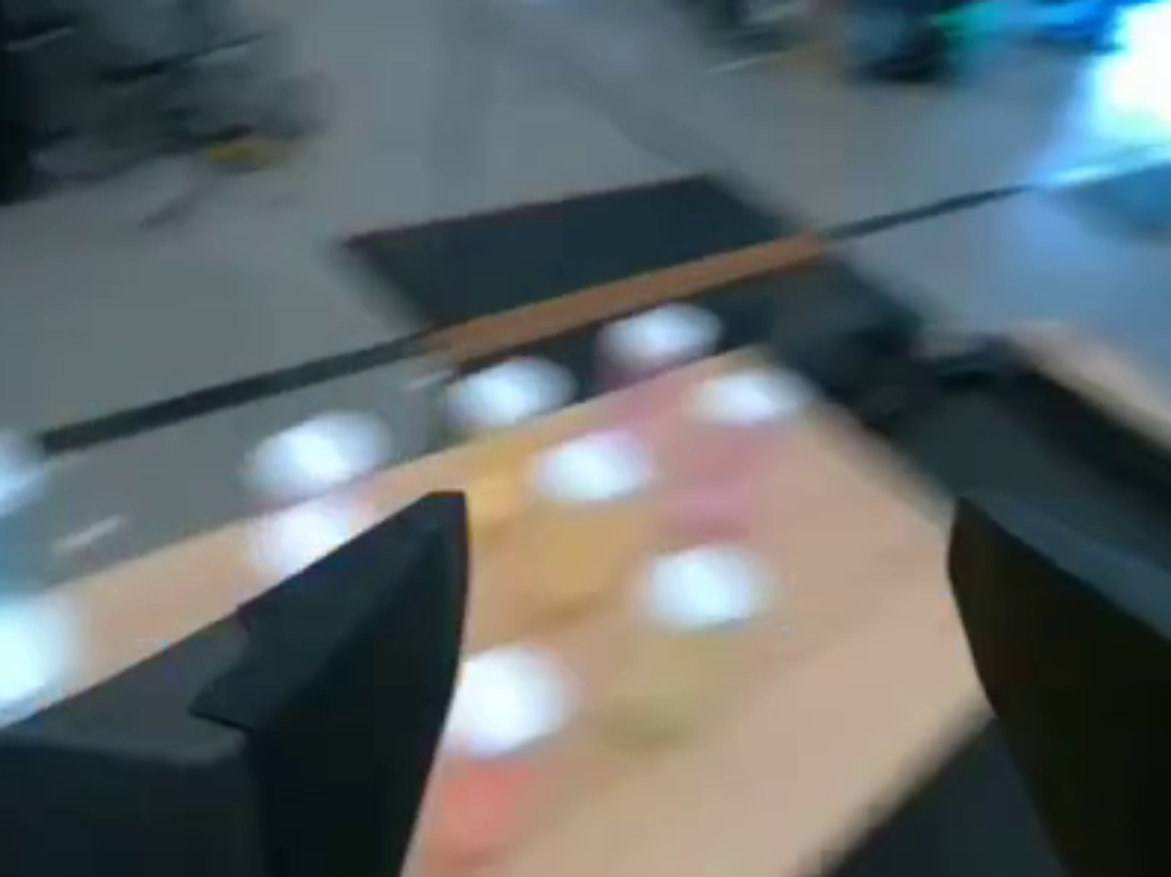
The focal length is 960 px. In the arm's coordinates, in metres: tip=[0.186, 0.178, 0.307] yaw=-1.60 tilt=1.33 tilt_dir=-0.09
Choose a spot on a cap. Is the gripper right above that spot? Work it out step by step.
Cap: pixel (592, 481)
Going straight down, the gripper lands: below the image
Offset right in the image ≈ 0.017 m
Offset up in the image ≈ 0.194 m
Image right, in the arm's axes = (cos(yaw), sin(yaw)) = (cos(-1.60), sin(-1.60)) = (-0.029, -1.000)
Image up, in the arm's axes = (-sin(yaw), cos(yaw)) = (1.000, -0.029)
Move = offset right × image right + offset up × image up = 0.017 × (-0.029, -1.000) + 0.194 × (1.000, -0.029) = (0.194, -0.023) m
Target = tip + move = (0.186, 0.178) + (0.194, -0.023) = (0.380, 0.155) m
Length of the move = √(0.194² + (-0.023)²) = 0.195 m
Lined up (within 0.02 m)? 0.195 ≥ 0.02, so no
